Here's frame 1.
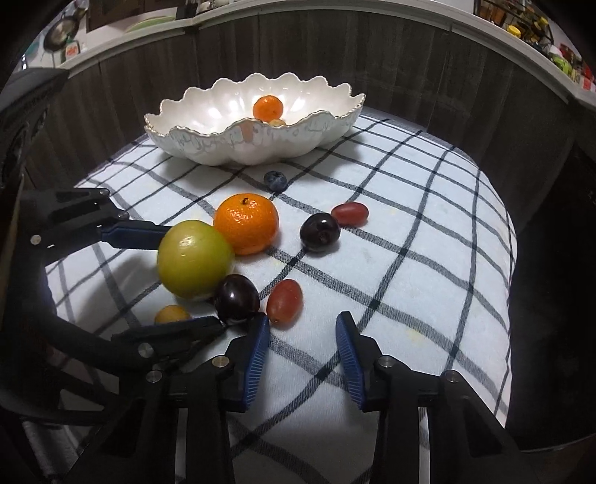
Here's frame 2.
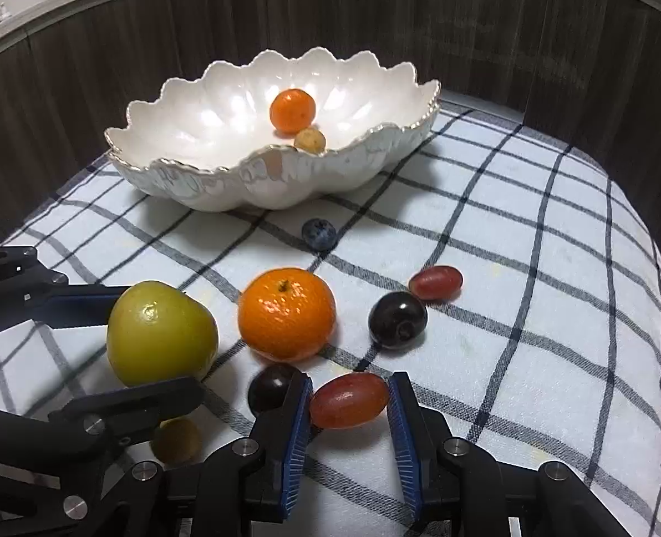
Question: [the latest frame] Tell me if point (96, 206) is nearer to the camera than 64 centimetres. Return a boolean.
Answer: true

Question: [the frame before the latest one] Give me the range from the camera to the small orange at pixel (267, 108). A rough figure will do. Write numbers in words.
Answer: twenty-seven centimetres

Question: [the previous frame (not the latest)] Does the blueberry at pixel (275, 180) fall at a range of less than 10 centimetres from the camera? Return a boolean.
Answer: false

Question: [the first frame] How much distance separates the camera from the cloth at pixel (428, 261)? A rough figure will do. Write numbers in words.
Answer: fifteen centimetres

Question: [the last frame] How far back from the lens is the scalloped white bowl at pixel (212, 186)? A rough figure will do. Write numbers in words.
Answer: eighteen centimetres

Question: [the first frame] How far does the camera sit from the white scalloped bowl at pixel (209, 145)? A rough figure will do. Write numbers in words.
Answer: seventeen centimetres

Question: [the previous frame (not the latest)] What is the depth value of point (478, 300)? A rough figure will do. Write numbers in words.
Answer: thirteen centimetres

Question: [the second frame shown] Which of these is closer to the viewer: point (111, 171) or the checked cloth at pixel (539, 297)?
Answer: the checked cloth at pixel (539, 297)

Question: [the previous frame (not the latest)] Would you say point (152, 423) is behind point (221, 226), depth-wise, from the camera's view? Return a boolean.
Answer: false

